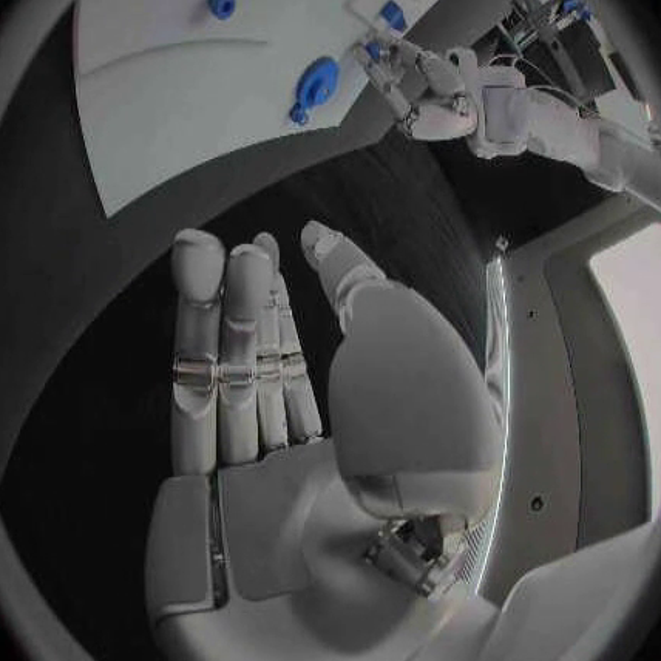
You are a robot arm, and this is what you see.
[request] I need to know if pixel (172,153) is closer than 30 cm to the camera. (Y/N)
[reply] Y.
[request] Find the depth of pixel (186,144). Measure in cm.
[reply] About 13.2 cm.
[request] Between pixel (388,209) and pixel (201,218), which is nearer the lens?
[reply] Pixel (201,218).
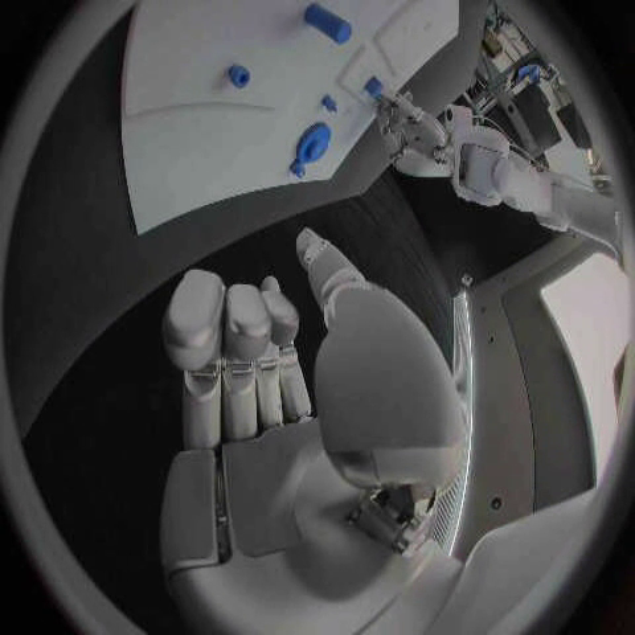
[request] I need to know if pixel (171,220) is closer than 7.5 cm to the camera. (Y/N)
[reply] N.
[request] Find the depth of pixel (375,196). Measure in cm.
[reply] About 150.0 cm.
[request] Between pixel (367,265) and pixel (430,318), which is nearer the lens?
[reply] Pixel (367,265).
